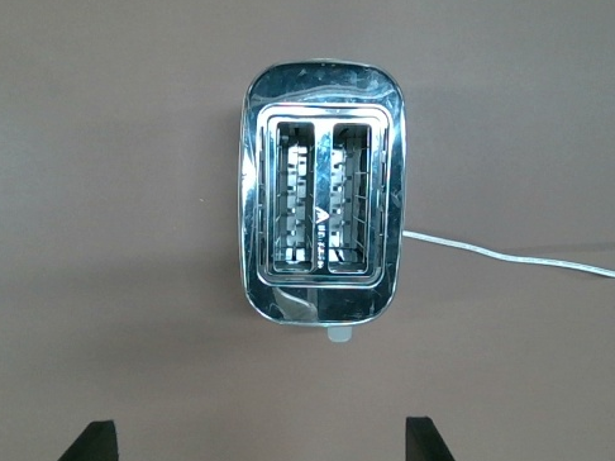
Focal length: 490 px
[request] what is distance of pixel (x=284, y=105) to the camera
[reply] approx. 0.446 meters
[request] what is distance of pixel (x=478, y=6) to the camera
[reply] approx. 0.622 meters
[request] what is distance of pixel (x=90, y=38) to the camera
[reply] approx. 0.618 meters
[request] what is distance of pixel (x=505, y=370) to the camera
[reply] approx. 0.666 meters
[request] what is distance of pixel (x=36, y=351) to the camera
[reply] approx. 0.652 meters
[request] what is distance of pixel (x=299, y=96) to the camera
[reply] approx. 0.446 meters
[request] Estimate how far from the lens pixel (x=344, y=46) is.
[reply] approx. 0.624 meters
